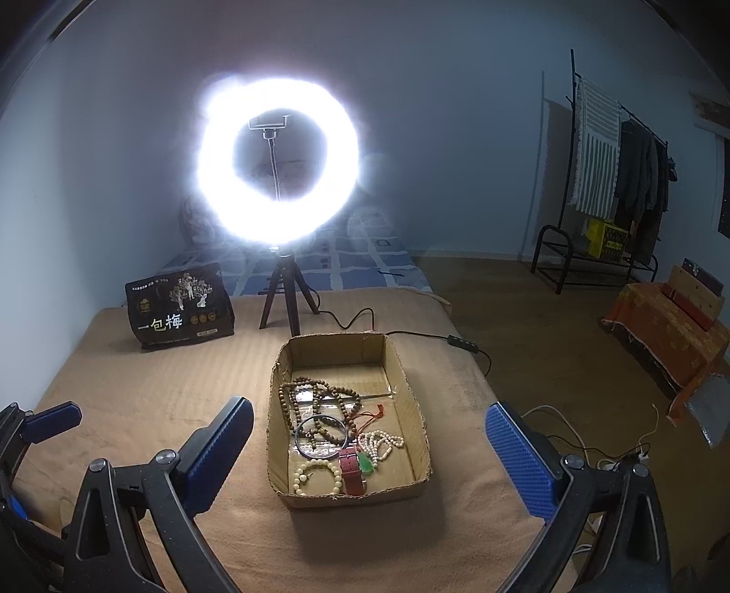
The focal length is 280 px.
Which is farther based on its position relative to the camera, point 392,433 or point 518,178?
point 518,178

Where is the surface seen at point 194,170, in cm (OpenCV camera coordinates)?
(-90.0, -75.8, 110.9)

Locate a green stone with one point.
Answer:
(366, 462)

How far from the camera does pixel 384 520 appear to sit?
0.848ft

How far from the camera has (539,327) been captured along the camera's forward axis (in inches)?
46.81

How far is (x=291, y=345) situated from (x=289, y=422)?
13.1cm

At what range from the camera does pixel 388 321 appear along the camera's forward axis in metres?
0.606

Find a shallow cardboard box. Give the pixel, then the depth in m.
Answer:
(409, 399), 0.355 m

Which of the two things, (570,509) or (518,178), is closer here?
(570,509)

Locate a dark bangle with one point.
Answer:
(320, 438)

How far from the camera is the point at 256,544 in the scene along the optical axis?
217 mm

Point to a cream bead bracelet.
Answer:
[317, 477]

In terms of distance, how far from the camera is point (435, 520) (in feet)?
0.839

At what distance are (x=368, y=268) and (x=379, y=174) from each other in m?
1.020

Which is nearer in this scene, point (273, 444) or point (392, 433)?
point (273, 444)

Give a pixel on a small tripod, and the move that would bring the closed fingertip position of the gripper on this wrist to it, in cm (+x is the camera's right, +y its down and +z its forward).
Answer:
(291, 296), offset (-14.1, -7.3, 37.4)

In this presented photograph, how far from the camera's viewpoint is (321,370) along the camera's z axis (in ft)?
1.515

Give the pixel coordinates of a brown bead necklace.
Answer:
(320, 397)

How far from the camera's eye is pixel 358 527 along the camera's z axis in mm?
250

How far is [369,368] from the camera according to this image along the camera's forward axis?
46.7 cm

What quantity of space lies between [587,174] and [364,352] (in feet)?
6.089

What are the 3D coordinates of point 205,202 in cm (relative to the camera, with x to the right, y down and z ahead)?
(-72.3, -50.8, 102.5)

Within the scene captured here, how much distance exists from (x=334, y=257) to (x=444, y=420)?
720 mm
